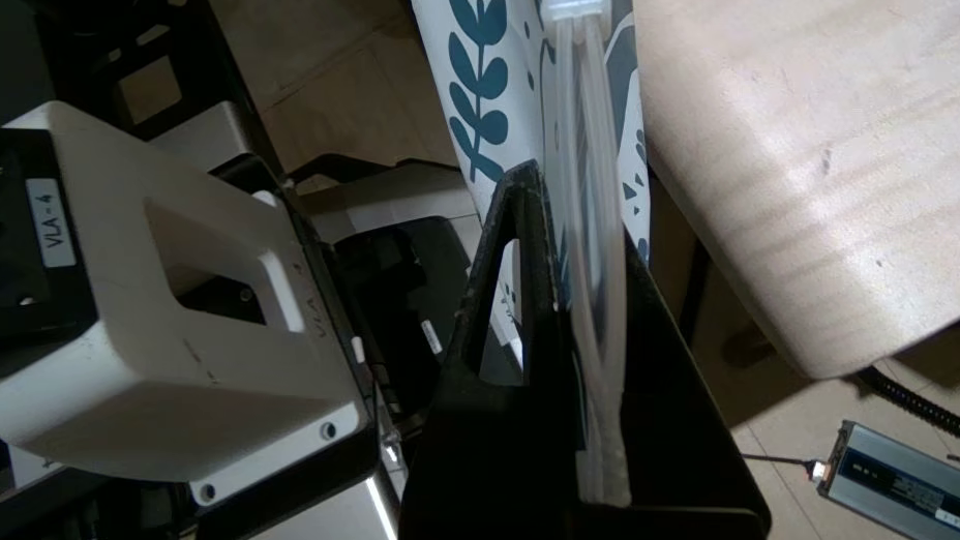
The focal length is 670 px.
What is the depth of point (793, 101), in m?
0.26
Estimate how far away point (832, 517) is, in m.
0.87
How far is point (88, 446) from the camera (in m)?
0.30
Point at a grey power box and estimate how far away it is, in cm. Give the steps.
Location: (913, 492)
Edge pixels: (912, 538), (947, 463)
Apparent span = √((947 − 912)² + (538 − 463)²) = 83 px
True span ≈ 10.7 cm
Depth = focal length × true span / apparent span = 670 × 10.7 / 83 = 86.4 cm
